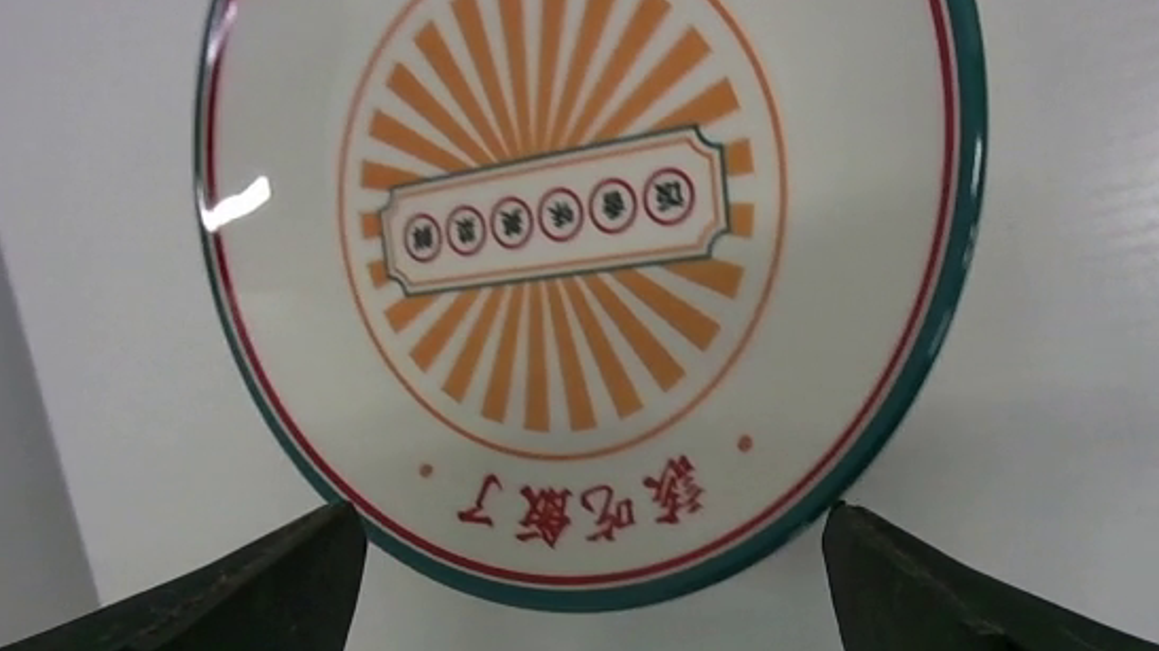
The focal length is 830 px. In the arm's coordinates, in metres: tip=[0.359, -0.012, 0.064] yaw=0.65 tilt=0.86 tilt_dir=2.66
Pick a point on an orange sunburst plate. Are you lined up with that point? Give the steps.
Orange sunburst plate: pixel (577, 232)
Spot straight below the gripper: (687, 482)
Gap right in the picture: about -0.029 m
Gap up in the picture: about 0.058 m
Picture right, in the arm's axes = (cos(yaw), sin(yaw)) = (cos(0.65), sin(0.65)) = (0.796, 0.605)
Picture up, in the arm's axes = (-sin(yaw), cos(yaw)) = (-0.605, 0.796)
Move = gap right * picture right + gap up * picture up = -0.029 * (0.796, 0.605) + 0.058 * (-0.605, 0.796) = (-0.058, 0.029) m
Goal = tip + move = (0.359, -0.012) + (-0.058, 0.029) = (0.301, 0.017) m
Length of the move = sqrt((-0.058)^2 + 0.029^2) = 0.065 m
Lined up (within 0.02 m)? 0.065 >= 0.02, so no
